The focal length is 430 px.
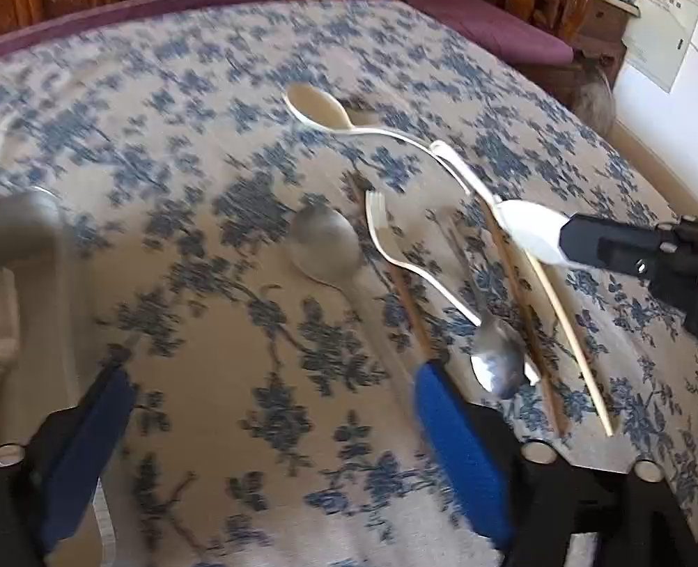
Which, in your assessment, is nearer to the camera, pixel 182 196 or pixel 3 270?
pixel 3 270

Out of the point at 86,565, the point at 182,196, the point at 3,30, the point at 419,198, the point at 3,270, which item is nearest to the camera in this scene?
the point at 86,565

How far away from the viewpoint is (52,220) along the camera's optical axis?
0.20 m

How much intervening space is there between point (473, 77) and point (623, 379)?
38.8 cm

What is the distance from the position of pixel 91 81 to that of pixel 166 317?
1.078 ft

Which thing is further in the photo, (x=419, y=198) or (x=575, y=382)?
(x=419, y=198)

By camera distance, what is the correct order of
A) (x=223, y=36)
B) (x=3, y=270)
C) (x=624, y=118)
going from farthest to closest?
(x=624, y=118) → (x=223, y=36) → (x=3, y=270)

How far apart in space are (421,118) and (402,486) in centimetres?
31.9

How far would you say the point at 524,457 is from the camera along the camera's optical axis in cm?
7.6

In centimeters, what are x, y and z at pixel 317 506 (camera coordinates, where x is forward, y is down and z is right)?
(17.1, 9.8, -1.0)

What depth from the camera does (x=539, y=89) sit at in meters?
0.49

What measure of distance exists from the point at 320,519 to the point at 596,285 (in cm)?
24.5

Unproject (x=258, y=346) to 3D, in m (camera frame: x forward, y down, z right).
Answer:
(0.214, 0.033, -0.046)

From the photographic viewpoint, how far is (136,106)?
0.34m

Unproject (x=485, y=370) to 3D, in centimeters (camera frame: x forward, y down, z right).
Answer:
(21.8, 4.6, 7.4)

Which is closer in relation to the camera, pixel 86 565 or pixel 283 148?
pixel 86 565

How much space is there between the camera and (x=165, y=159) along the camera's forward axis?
0.29 meters

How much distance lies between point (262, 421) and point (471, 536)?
0.376 feet

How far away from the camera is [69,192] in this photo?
0.844 feet

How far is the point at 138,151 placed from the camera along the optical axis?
29.4cm

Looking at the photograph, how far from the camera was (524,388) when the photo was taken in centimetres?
22.3

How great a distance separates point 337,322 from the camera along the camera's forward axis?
23.2cm

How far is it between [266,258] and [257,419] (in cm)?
9.9
